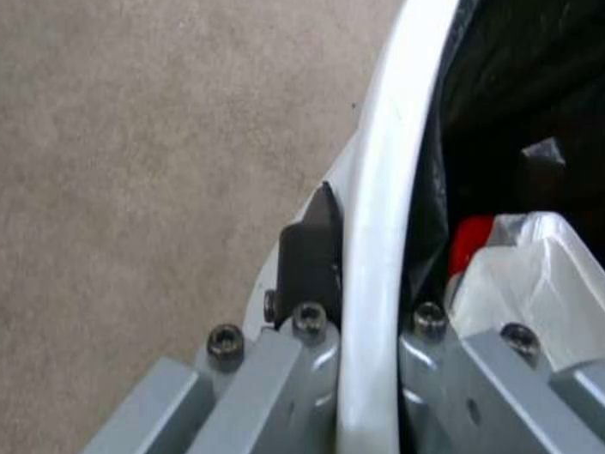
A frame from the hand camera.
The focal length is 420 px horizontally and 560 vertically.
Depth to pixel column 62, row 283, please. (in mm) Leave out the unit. 399
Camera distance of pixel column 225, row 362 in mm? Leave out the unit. 94
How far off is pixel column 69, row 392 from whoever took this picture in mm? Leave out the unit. 364
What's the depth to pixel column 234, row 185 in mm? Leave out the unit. 511
